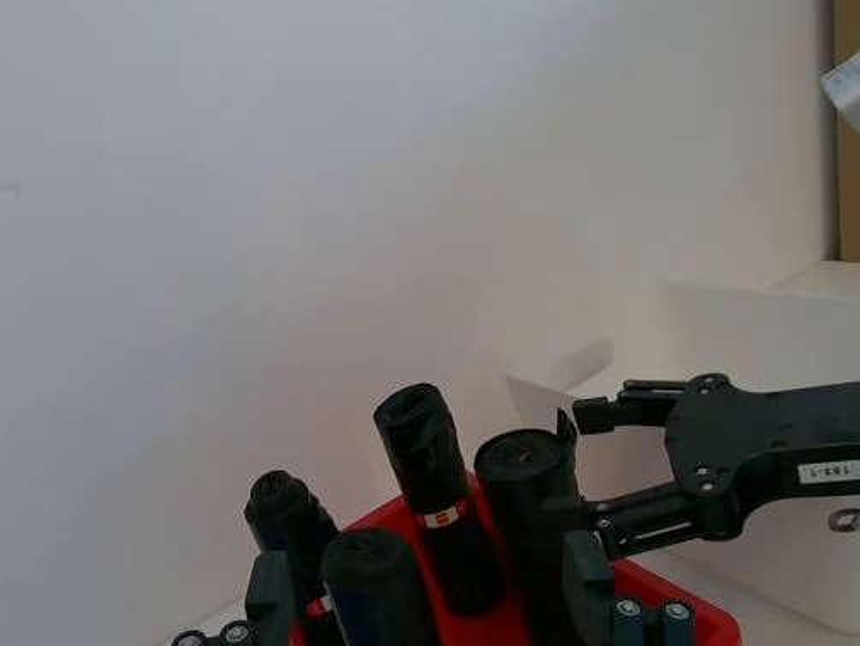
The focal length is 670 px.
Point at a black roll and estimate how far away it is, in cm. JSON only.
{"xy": [414, 420], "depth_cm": 38.9}
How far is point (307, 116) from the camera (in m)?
0.499
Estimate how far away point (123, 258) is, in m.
0.453
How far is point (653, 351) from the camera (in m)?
0.615
